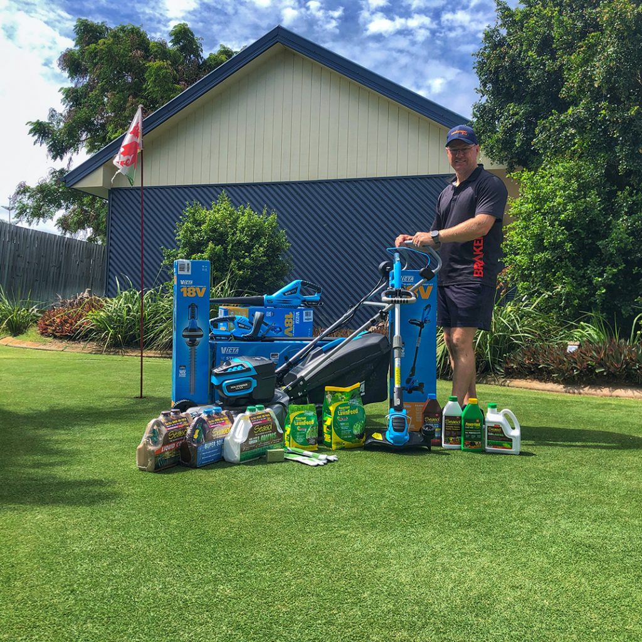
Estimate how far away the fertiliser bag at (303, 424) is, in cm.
366.0
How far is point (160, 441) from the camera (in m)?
3.14
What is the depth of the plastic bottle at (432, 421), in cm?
396.1
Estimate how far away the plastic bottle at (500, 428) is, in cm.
367.6
